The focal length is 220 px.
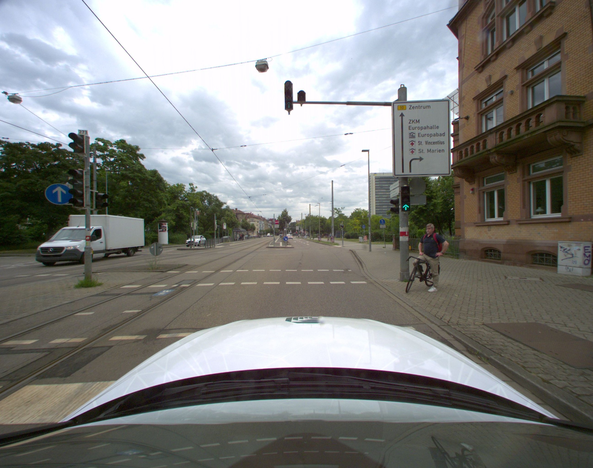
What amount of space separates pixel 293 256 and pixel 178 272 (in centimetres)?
808

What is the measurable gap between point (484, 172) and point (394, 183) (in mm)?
5858

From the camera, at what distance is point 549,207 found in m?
8.16

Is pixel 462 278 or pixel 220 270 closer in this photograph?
pixel 462 278

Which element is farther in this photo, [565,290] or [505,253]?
[505,253]

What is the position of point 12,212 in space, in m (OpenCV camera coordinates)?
(-27.61, -1.90, 21.24)

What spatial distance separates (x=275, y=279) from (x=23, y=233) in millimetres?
37827

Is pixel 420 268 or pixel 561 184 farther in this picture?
pixel 561 184

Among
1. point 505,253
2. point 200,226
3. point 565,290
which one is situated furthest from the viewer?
point 200,226

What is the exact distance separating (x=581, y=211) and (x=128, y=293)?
13.8 meters

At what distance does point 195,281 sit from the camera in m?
7.57

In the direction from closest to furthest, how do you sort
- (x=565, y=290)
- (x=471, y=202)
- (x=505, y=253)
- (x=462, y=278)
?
(x=565, y=290) → (x=462, y=278) → (x=505, y=253) → (x=471, y=202)

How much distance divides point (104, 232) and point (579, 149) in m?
23.2

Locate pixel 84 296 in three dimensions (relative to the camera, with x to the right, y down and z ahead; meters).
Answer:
(-5.49, 1.61, 5.64)

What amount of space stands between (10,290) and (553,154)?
58.2ft

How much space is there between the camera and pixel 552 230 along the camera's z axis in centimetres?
783

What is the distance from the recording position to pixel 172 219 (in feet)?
130

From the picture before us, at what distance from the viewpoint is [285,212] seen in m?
45.1

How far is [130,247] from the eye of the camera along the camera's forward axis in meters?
16.9

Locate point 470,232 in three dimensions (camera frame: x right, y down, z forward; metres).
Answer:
(8.64, 0.01, 11.31)

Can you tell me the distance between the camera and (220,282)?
7.13m

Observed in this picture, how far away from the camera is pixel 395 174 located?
7094 mm

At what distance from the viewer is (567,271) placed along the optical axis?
23.1 ft
